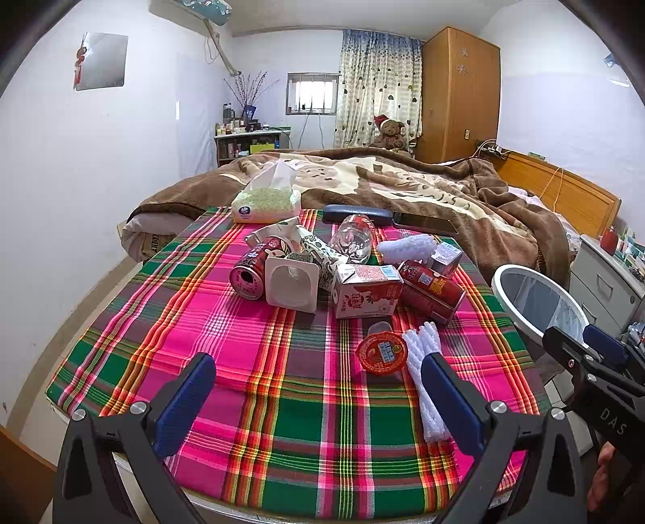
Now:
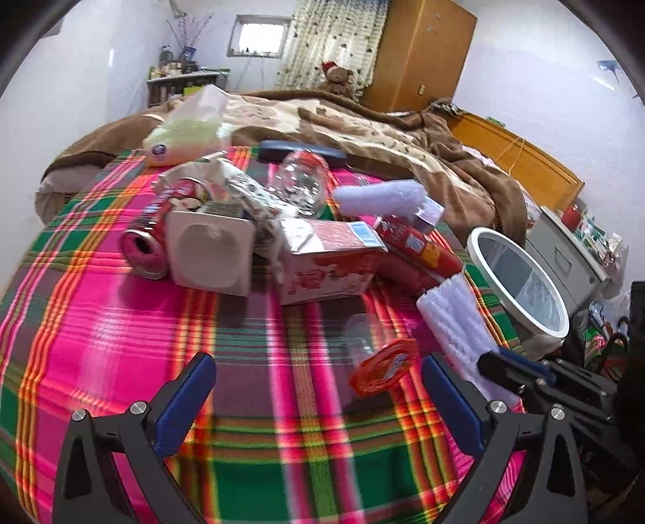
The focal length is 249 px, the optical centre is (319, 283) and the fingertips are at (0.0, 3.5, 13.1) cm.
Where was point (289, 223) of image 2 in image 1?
[341, 266]
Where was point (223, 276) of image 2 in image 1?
[299, 299]
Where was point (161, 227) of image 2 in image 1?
[260, 266]
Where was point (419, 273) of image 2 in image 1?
[428, 300]
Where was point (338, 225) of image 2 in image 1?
[373, 267]
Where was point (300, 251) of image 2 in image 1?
[346, 282]
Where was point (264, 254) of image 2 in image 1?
[327, 288]
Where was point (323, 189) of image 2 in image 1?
[370, 244]
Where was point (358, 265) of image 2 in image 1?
[386, 293]
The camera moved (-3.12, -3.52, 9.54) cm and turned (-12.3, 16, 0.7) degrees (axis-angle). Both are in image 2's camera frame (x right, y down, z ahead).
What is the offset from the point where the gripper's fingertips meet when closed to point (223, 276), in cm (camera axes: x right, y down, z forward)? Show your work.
Match in image 1: (299, 299)
Lens distortion: small
Corrected for the turn = (299, 299) rotated by (12.3, -16, -0.7) degrees = (224, 245)
Parallax in y = 245 - 276 = -31 px
Pixels from centre = 245 - 283 = -38 px
Depth = (focal length · move down - pixels from centre · move ahead) / parallax = (249 · (-3.52) - (-38) · 9.54) / (-31) = (-876.48 - (-362.52)) / (-31) = -513.96 / (-31) = 16.6 cm
Right of the camera ≈ -6.8 cm
Down from the camera ≈ -0.4 cm
Offset = (right, down, depth) - fingertips = (-6.8, -0.4, 16.6) - (0.0, 3.5, 13.1) = (-6.8, -3.9, 3.5) cm
Between the fingers? no
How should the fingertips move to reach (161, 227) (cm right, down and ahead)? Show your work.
Match in image 1: (260, 266)
Lens distortion: too large to triangulate
Estimated depth ≈ 14.4 cm
Right of the camera ≈ -11.0 cm
Down from the camera ≈ -3.8 cm
Offset = (right, down, depth) - fingertips = (-11.0, -3.8, 14.4) - (0.0, 3.5, 13.1) = (-11.0, -7.3, 1.3) cm
Between the fingers? no
